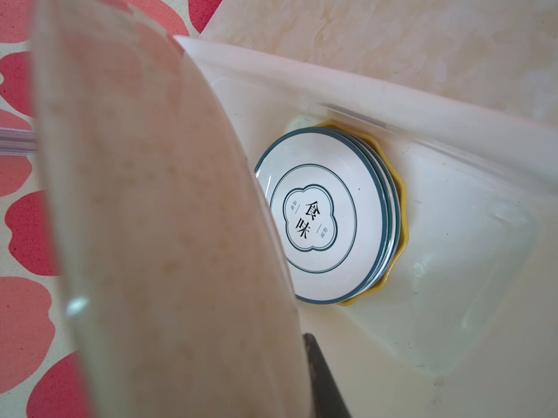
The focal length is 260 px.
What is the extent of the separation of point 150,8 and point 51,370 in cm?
64.5

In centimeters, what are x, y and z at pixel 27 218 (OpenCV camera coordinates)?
(-53.6, 1.8, 54.8)

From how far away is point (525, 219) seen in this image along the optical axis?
0.207m

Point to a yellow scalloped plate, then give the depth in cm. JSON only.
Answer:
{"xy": [402, 203], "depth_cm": 24.6}

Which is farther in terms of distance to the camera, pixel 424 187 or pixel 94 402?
pixel 424 187

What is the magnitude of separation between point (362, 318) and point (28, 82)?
0.670 m

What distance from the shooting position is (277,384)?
7.0 centimetres

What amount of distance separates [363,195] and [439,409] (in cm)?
21.5

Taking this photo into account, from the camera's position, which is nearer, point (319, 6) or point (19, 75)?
point (319, 6)

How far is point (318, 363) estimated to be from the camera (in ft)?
0.241

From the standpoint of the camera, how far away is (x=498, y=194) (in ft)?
0.711

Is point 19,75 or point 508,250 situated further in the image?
point 19,75

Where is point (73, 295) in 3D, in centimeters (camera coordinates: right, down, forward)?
(-6.1, 2.4, 7.7)

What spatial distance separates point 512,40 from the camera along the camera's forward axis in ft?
0.664

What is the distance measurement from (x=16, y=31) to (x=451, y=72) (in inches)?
23.47

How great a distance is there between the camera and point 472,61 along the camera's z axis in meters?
0.220

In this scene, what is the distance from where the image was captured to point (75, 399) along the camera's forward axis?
1.680 ft

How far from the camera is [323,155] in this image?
0.263 meters
